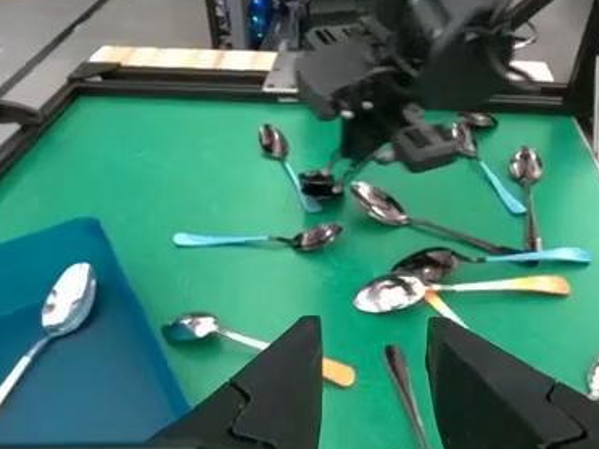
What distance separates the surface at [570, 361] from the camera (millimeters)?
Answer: About 408 mm.
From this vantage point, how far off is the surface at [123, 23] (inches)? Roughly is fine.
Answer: About 125 in.
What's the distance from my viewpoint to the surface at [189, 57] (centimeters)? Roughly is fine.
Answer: About 88 cm.
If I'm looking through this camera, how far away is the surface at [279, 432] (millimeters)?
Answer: About 61 mm.
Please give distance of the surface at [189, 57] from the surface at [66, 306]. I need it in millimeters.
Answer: About 555 mm.
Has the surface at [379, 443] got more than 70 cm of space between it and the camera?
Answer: No.
